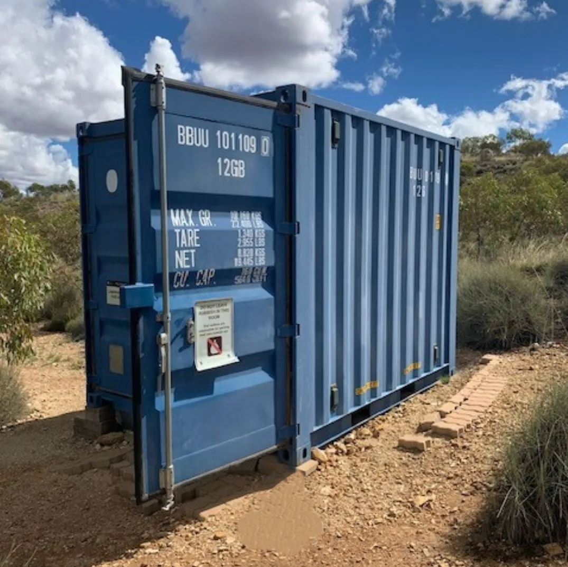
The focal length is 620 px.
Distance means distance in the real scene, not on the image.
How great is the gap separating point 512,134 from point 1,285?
52.5 metres

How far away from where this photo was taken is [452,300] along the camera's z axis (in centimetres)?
718

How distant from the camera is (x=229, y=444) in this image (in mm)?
4090

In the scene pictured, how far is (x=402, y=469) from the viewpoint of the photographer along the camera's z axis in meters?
4.62

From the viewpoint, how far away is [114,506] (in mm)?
4340

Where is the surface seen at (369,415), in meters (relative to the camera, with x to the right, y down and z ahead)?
(0.78, 1.21, 5.64)

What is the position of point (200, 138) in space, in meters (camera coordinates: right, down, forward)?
(-0.51, -0.89, 3.76)

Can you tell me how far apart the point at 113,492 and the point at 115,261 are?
6.15 feet

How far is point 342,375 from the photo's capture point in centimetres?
505

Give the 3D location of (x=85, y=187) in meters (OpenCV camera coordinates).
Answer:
(-1.70, -0.82, 5.30)

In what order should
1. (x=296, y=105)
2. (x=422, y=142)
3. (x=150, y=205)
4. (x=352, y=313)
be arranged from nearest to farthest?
(x=150, y=205)
(x=296, y=105)
(x=352, y=313)
(x=422, y=142)

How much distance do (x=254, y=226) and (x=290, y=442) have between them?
1.62 m

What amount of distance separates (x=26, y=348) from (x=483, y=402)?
15.6 ft

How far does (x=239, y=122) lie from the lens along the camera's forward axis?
399cm

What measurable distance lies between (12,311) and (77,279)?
7221 mm

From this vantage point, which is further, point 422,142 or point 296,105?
point 422,142

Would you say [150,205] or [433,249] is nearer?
[150,205]

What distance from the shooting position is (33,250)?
6387 mm

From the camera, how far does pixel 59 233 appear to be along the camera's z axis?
48.5ft

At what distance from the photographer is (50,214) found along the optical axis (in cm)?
1689

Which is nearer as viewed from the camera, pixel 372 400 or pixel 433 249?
pixel 372 400

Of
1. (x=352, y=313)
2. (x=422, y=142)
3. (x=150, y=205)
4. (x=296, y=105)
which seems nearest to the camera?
(x=150, y=205)

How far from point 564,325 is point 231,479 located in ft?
20.5
